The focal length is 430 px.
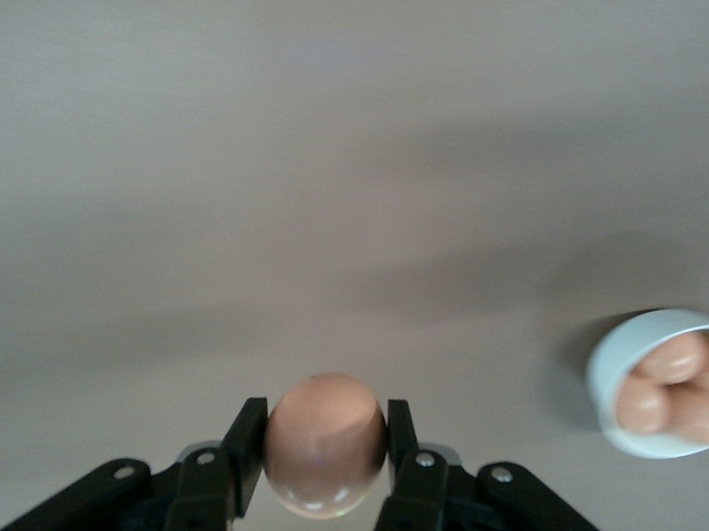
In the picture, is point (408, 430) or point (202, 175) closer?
point (408, 430)

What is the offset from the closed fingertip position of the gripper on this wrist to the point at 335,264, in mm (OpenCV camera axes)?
(-5, -61, 142)

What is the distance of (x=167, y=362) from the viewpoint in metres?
0.330

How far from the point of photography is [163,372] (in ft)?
1.092

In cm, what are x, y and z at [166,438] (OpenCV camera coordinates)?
(-16.0, 14.4, 35.8)

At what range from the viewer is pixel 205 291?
30.9 centimetres

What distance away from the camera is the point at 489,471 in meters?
0.108

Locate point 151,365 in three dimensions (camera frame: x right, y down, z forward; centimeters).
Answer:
(-16.0, 7.6, 33.0)

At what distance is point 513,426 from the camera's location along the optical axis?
36.9 centimetres

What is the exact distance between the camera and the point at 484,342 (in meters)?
0.336

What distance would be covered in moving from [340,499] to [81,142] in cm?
26.3

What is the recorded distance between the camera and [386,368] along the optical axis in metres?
0.341

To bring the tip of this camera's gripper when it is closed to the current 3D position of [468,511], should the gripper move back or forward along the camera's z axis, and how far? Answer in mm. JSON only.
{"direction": "back", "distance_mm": 61}

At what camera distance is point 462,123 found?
273 mm

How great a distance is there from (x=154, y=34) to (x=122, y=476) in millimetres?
241

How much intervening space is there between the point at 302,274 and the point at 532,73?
198 mm

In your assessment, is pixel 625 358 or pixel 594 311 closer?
pixel 625 358

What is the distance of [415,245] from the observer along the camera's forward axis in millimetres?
303

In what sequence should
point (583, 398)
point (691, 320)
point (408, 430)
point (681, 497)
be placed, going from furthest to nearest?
1. point (681, 497)
2. point (583, 398)
3. point (691, 320)
4. point (408, 430)

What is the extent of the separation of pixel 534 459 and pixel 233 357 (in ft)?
0.926

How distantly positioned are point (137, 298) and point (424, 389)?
0.232 metres

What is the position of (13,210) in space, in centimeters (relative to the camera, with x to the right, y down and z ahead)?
(-22.7, -3.7, 28.0)

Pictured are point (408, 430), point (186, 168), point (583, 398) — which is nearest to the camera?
point (408, 430)

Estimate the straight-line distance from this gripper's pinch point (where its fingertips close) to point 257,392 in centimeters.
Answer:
19.7

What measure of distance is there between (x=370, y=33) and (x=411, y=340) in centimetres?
21.3

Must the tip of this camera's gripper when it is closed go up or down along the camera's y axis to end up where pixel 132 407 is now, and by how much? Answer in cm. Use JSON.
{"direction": "down", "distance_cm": 5.4}

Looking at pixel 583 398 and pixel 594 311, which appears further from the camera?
pixel 583 398
